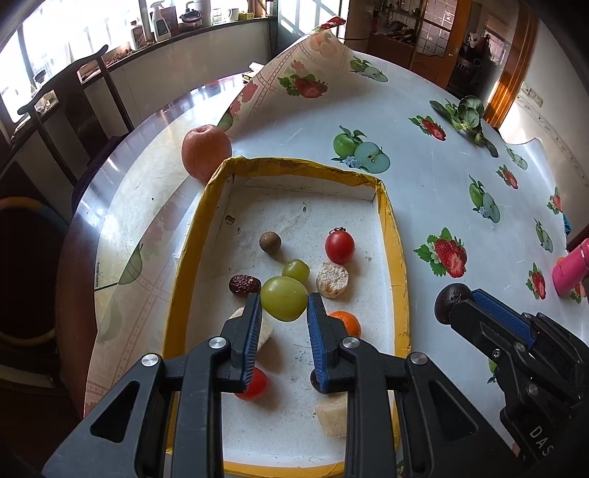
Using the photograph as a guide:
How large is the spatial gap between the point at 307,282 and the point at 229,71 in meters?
1.547

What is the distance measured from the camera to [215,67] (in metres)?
1.050

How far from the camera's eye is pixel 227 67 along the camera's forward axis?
1122 mm

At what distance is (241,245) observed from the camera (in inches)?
9.25

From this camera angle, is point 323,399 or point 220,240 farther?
point 220,240

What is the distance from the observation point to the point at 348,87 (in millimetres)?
356

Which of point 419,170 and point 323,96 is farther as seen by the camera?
point 323,96

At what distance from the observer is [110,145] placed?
0.670 m

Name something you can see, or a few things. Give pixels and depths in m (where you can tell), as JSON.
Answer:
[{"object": "fruit-print tablecloth", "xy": [295, 81], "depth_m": 0.349}, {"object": "large green grape", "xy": [284, 302], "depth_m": 0.113}, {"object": "smaller green grape", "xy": [295, 269], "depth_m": 0.203}, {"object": "leafy green vegetable", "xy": [466, 112]}, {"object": "big apple", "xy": [206, 152], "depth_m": 0.252}, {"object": "yellow-rimmed tray", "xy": [399, 257], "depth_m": 0.192}]

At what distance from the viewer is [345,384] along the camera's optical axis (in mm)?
68

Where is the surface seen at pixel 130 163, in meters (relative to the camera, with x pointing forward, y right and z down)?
(0.363, -0.310, -0.157)

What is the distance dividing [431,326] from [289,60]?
473mm

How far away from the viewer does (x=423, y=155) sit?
0.310 m

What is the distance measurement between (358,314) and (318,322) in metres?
0.123

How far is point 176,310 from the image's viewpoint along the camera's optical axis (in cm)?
16.0

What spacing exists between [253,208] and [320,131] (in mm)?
177

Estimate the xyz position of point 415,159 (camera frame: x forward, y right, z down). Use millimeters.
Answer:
(307, 214, -133)

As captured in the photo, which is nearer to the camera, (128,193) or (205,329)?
(205,329)
